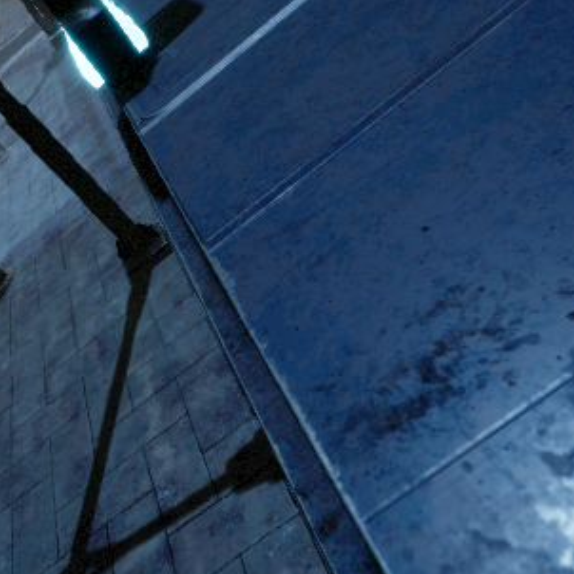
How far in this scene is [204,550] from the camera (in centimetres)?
334

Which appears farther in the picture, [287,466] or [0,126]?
[0,126]

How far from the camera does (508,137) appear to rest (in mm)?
1160

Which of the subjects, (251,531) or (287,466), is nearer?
(287,466)

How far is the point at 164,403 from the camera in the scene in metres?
4.42

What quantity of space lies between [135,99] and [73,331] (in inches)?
152

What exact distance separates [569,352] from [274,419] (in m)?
0.82

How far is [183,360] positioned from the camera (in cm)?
466

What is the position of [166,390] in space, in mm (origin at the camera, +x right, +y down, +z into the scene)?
(-920, 809, 4515)

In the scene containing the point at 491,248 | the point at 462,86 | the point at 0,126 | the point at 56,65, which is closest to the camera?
the point at 491,248

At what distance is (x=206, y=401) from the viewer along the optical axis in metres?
4.20

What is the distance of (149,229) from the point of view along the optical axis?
5.99 metres

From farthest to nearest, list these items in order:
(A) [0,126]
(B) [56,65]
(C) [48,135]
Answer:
1. (B) [56,65]
2. (A) [0,126]
3. (C) [48,135]

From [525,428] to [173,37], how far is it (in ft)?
8.29

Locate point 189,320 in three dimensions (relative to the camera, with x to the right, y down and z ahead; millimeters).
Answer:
(-812, 305, 4978)

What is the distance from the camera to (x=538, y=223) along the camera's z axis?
0.98 meters

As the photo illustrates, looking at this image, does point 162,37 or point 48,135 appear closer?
point 162,37

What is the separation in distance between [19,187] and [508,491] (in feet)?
34.4

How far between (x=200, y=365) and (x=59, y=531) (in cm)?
154

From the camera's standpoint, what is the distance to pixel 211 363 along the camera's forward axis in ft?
14.6

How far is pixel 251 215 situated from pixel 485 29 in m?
0.66

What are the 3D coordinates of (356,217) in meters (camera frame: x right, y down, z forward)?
(0.14, -0.13, 1.24)

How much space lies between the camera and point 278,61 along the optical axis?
6.50 feet
